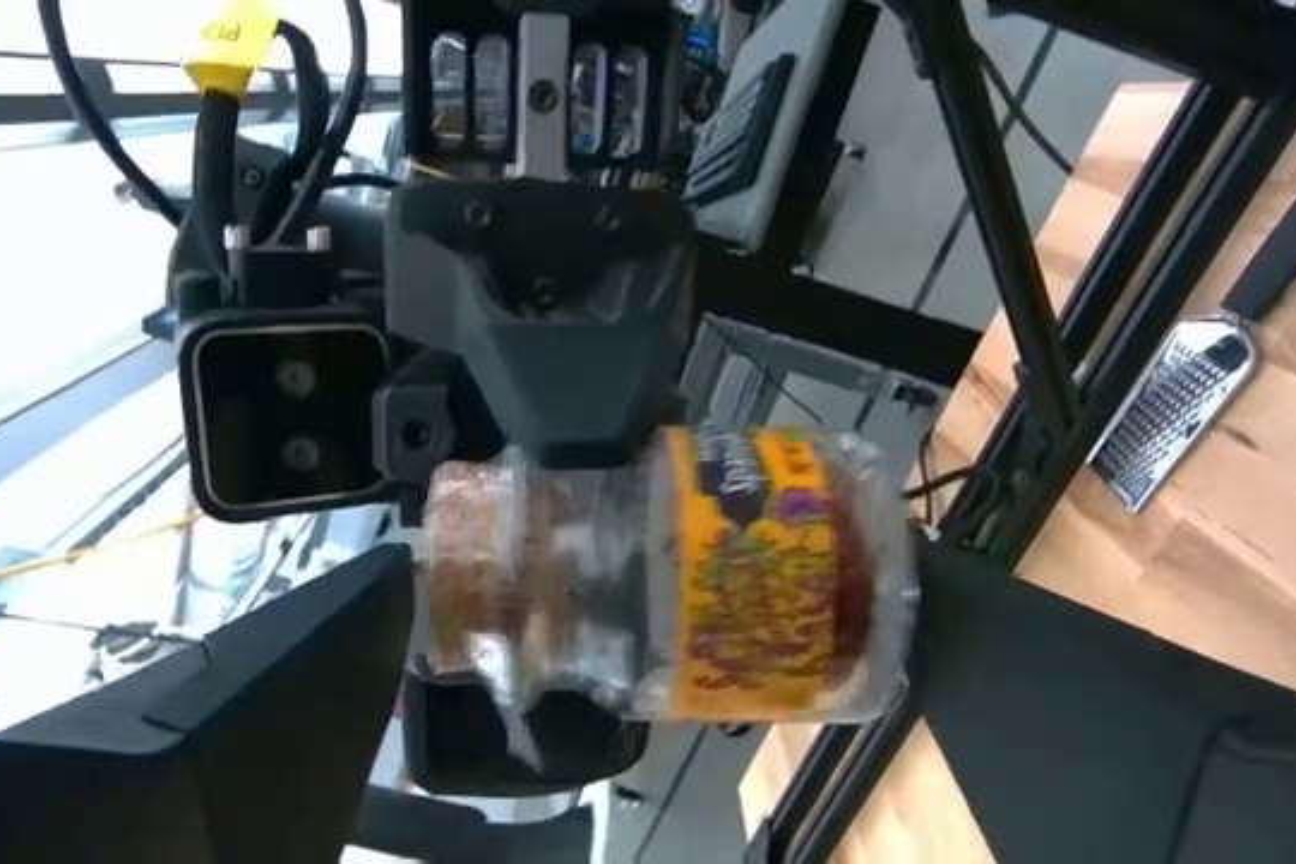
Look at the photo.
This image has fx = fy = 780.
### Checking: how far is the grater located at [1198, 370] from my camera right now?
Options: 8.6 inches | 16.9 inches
16.9 inches

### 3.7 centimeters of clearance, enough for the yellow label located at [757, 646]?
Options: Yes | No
Yes

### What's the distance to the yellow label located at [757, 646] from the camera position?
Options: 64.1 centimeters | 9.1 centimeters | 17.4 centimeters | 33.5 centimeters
9.1 centimeters

